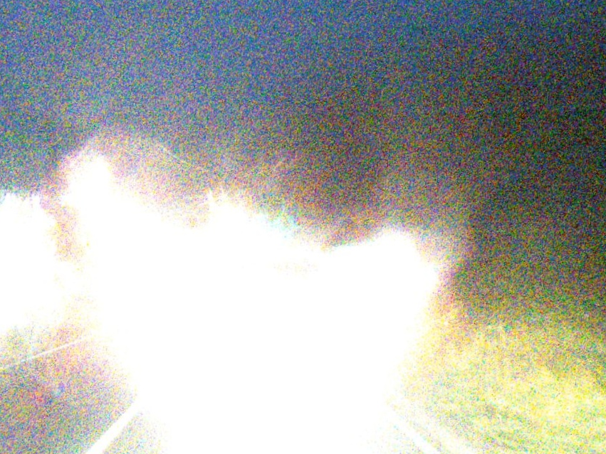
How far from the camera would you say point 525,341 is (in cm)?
1779

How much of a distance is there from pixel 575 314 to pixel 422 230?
22.8 meters

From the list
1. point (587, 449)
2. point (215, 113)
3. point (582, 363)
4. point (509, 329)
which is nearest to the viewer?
point (587, 449)

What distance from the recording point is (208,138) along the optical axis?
1130cm

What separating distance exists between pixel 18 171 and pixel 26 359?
9.38 metres

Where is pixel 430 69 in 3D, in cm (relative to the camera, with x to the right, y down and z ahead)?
(445, -525, 4070)

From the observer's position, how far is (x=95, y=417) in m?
12.5

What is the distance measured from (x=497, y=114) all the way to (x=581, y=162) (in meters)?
16.1

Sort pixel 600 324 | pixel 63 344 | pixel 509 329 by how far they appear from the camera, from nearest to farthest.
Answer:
pixel 600 324 < pixel 509 329 < pixel 63 344

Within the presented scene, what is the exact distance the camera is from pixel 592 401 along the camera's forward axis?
11252 millimetres

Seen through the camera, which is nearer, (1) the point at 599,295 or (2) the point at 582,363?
(2) the point at 582,363

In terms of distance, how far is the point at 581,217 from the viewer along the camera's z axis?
19781mm

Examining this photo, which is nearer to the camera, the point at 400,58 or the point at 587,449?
the point at 587,449

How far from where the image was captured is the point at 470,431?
10.6 m

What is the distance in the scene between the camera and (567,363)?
1441cm

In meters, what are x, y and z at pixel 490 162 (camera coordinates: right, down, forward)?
(5.51, -1.79, 33.97)

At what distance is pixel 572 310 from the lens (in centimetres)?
1863

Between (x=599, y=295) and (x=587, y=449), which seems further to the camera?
(x=599, y=295)

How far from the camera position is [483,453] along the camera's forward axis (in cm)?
955

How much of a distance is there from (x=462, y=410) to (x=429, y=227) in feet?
96.9

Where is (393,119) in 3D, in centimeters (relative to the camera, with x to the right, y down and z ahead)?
(319, -360, 4086)

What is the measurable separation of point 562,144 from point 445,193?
10.9m

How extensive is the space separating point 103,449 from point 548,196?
1459 centimetres
